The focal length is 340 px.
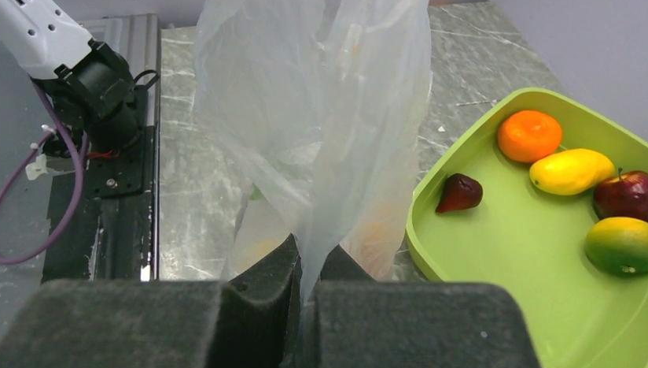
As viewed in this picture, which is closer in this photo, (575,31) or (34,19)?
(34,19)

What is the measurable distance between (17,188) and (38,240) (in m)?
0.091

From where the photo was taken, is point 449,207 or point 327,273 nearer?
point 327,273

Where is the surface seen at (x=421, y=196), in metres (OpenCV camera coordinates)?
(0.116, 0.015, 0.407)

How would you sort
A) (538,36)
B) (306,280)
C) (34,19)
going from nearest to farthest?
(306,280) → (34,19) → (538,36)

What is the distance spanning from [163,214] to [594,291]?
1.837 feet

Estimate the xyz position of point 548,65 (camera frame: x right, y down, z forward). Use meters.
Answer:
(0.431, -0.227, 0.644)

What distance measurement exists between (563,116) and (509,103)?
88mm

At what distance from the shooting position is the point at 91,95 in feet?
1.240

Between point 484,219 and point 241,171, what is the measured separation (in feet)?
1.135

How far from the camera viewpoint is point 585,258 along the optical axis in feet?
1.459

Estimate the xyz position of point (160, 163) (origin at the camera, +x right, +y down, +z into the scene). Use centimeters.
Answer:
(-23.2, -2.9, 48.7)

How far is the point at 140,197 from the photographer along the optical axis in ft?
1.493

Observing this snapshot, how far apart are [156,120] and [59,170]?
142 mm

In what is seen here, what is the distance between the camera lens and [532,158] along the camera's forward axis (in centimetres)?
48.9

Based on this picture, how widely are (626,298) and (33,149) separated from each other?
796mm

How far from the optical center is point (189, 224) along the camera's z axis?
44.4 cm

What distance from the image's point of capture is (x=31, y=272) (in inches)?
15.64

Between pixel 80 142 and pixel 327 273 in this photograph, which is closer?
pixel 327 273

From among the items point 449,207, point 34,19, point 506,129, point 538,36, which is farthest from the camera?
point 538,36

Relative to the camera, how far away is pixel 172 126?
52.3cm

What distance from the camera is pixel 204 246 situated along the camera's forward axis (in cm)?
43.0

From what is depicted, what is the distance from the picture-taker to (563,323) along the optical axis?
40.2cm
